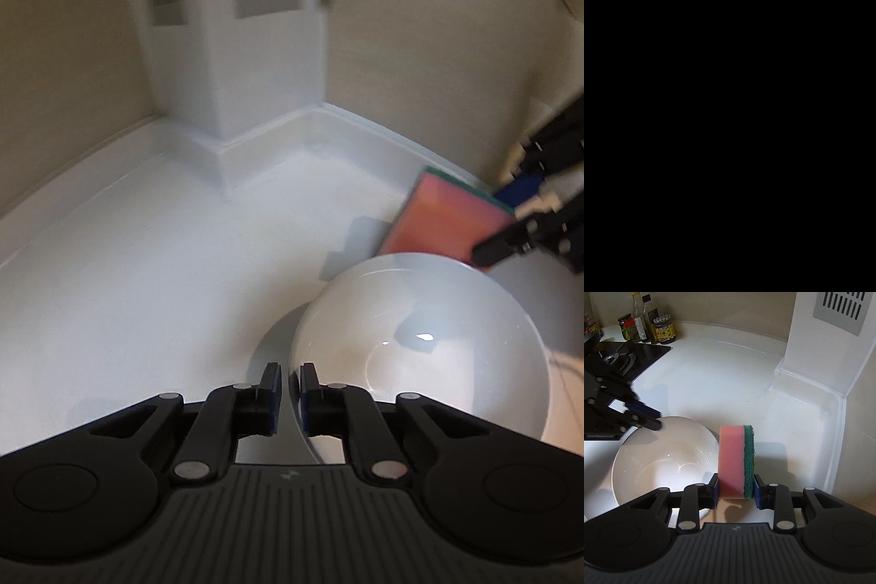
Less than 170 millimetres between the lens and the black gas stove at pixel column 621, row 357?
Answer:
no
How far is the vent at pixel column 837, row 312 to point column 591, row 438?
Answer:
approx. 369 millimetres
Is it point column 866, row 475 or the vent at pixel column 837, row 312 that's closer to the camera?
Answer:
point column 866, row 475
